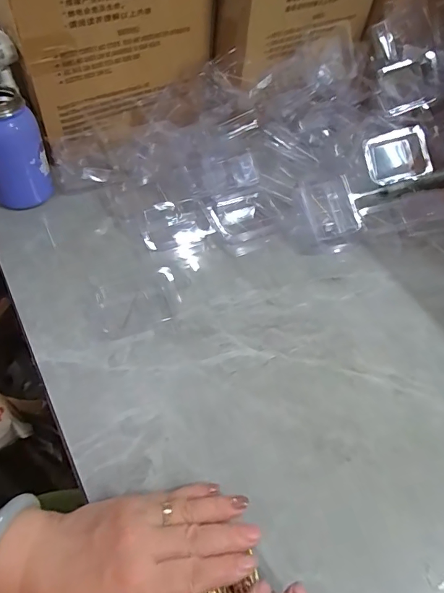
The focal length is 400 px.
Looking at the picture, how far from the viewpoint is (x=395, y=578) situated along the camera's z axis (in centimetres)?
33.6

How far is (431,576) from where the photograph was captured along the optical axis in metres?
0.340

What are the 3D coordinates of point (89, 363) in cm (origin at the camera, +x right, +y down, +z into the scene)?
(-13.0, 6.2, 40.5)

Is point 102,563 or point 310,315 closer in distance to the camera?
point 102,563

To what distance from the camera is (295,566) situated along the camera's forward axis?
0.337 m

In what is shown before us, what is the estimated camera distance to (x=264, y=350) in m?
0.434

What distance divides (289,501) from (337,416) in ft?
0.287

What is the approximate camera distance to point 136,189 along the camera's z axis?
1.778 feet

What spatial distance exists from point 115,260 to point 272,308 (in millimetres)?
195

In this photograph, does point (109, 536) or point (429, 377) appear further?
point (429, 377)

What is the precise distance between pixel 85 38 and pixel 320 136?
0.368 metres

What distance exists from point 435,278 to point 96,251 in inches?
16.60

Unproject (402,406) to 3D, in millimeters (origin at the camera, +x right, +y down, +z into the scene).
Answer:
(172, 101, 413)

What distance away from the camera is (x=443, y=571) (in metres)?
0.342

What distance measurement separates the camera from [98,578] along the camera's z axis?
0.281 metres

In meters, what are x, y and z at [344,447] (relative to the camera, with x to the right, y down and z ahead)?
(0.108, 0.129, 0.388)

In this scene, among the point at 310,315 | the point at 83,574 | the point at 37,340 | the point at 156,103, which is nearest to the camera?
the point at 83,574

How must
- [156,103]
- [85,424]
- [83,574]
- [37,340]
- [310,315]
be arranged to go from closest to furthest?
[83,574]
[85,424]
[37,340]
[310,315]
[156,103]

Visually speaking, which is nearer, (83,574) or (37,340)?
(83,574)

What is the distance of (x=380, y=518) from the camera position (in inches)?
14.08

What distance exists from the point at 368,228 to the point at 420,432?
253mm

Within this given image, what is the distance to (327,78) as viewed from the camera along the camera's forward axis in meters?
0.569

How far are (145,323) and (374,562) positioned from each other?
276mm
